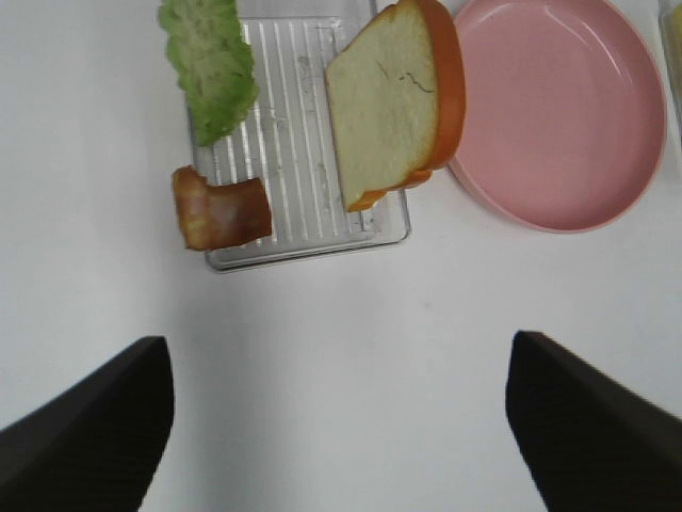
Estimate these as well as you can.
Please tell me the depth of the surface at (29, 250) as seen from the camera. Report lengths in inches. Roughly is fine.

Roughly 13 inches

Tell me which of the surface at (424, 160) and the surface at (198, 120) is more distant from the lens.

The surface at (198, 120)

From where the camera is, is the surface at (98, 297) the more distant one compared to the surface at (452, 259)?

No

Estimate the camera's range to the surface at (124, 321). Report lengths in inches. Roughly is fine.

Roughly 13 inches

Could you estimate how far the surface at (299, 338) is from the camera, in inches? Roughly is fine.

Roughly 14 inches

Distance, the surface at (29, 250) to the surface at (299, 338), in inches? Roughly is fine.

Roughly 7 inches

